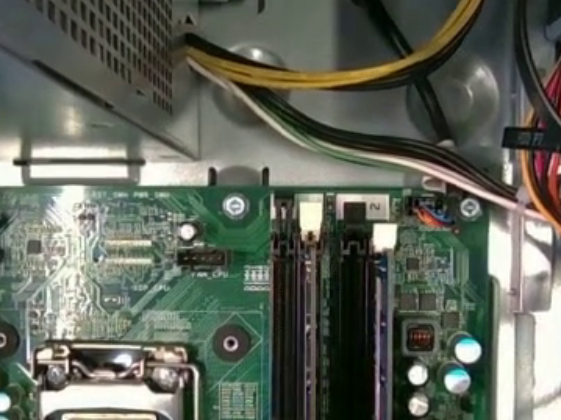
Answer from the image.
nearer the camera? the spot at pixel (510, 389) or the grey power supply located at (17, 0)
The nearer one is the grey power supply located at (17, 0).

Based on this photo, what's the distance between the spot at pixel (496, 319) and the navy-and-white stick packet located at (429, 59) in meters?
I can't find the navy-and-white stick packet in this picture.

